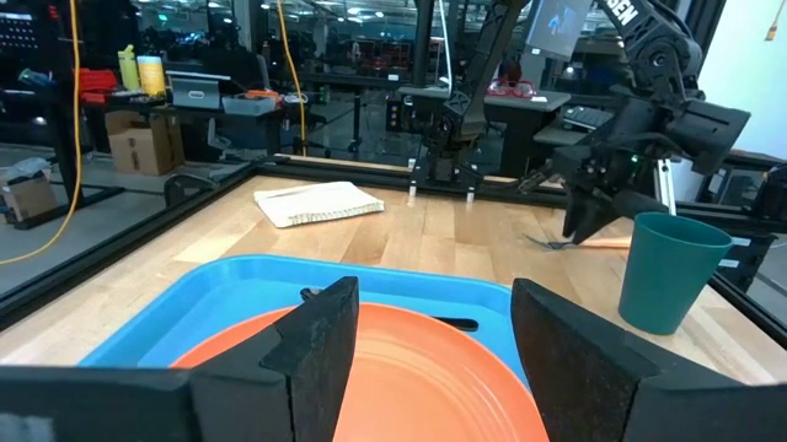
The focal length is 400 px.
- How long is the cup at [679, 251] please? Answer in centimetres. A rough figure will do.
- Roughly 12 cm
